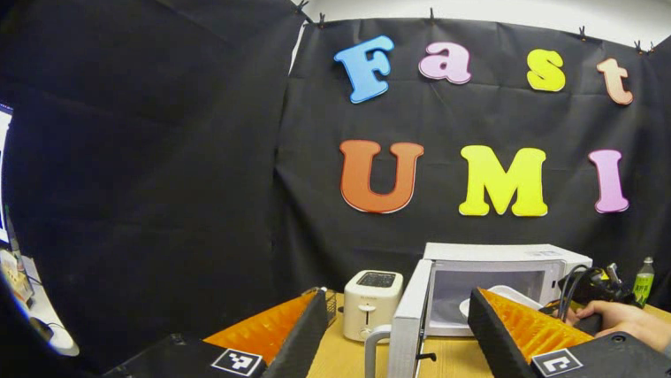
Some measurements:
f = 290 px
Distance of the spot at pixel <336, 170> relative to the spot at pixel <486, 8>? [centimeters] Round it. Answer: 118cm
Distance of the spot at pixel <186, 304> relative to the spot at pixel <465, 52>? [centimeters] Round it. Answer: 147cm
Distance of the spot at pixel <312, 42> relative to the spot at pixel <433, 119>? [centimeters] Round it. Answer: 68cm
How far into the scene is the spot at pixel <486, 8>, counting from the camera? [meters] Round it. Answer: 0.99m
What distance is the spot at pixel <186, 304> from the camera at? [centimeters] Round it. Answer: 73cm
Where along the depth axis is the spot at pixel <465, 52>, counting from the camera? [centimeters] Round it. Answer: 95cm
